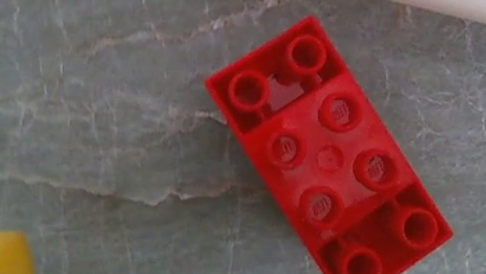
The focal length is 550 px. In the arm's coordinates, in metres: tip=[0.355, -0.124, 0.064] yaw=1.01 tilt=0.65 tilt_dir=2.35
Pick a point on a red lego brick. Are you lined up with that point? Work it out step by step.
Red lego brick: at (336, 173)
Spot straight below the gripper: (258, 224)
Error right in the picture ≈ 0.015 m
Error up in the picture ≈ 0.014 m
Picture right, in the arm's axes = (cos(yaw), sin(yaw)) = (cos(1.01), sin(1.01)) = (0.532, 0.847)
Picture up, in the arm's axes = (-sin(yaw), cos(yaw)) = (-0.847, 0.532)
Move = error right · picture right + error up · picture up = 0.015 · (0.532, 0.847) + 0.014 · (-0.847, 0.532) = (-0.004, 0.020) m
New position = tip + move = (0.355, -0.124) + (-0.004, 0.020) = (0.351, -0.104) m
Distance to move = √((-0.004)² + 0.020²) = 0.02040 m
Lined up (within 0.02 m)? 0.02040 ≥ 0.02, so no
